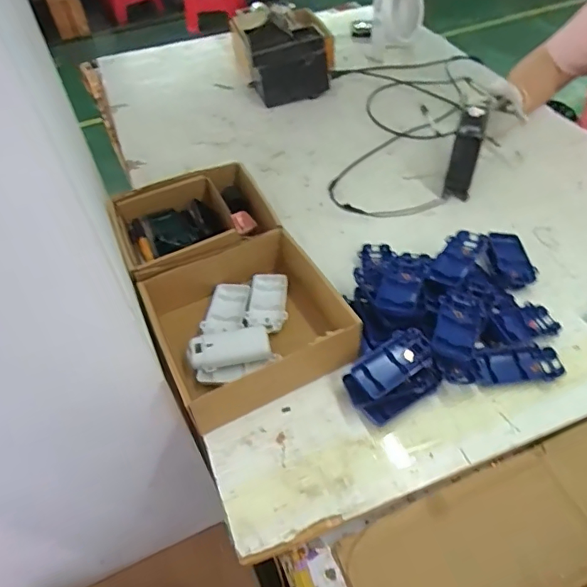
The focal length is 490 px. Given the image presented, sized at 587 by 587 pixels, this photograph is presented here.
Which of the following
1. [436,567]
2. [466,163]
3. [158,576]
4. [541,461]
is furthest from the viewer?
[158,576]

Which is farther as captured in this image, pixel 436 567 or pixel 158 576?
pixel 158 576

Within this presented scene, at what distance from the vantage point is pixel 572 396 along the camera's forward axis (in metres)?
0.538

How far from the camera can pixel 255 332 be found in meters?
0.586

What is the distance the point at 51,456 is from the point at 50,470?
2.0cm

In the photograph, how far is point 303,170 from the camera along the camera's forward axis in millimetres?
846

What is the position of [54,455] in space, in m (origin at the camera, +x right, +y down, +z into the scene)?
(-0.288, 0.196, 0.589)

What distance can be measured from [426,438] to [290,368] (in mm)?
162

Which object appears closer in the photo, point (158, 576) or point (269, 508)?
point (269, 508)

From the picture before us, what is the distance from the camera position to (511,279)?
2.088ft

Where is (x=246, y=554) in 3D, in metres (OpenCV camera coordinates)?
(-0.044, 0.241, 0.450)

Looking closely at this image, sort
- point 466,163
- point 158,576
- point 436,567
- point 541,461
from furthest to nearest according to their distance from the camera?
point 158,576, point 466,163, point 541,461, point 436,567

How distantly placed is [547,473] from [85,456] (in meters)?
0.531

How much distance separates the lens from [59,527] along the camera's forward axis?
0.651 meters

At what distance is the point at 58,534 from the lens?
2.172 feet

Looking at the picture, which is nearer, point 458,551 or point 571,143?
point 458,551

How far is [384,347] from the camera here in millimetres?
555

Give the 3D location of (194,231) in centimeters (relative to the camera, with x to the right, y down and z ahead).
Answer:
(-13.8, -8.7, 68.0)

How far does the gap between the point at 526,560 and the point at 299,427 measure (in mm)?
243

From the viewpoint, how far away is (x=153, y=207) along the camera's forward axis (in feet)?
2.410

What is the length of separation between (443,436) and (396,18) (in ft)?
3.177

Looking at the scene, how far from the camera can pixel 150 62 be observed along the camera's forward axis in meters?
1.180

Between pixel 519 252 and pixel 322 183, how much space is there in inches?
12.99
